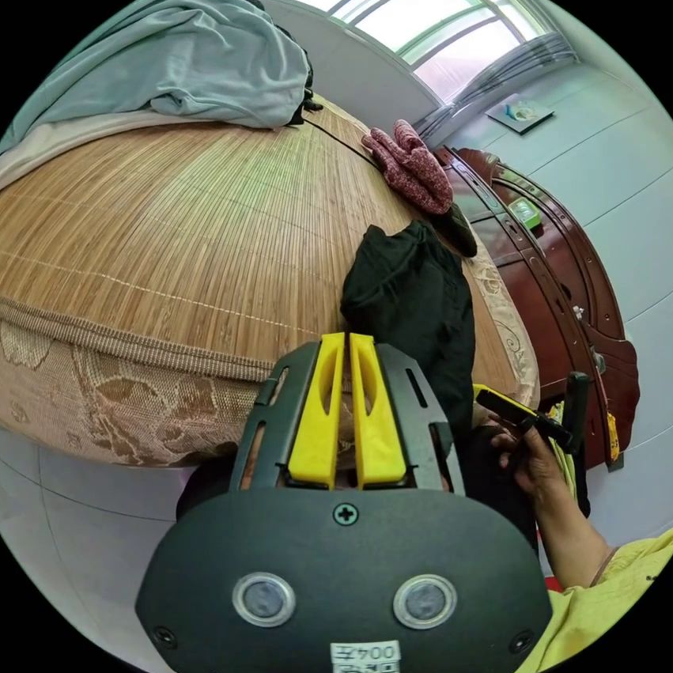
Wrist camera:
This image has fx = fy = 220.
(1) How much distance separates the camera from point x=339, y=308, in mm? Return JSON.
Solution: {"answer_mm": 255}
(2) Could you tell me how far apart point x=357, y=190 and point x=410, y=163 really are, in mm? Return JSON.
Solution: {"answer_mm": 325}
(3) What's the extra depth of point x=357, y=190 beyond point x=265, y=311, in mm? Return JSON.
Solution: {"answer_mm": 291}
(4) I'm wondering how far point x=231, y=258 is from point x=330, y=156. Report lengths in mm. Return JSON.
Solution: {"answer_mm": 527}
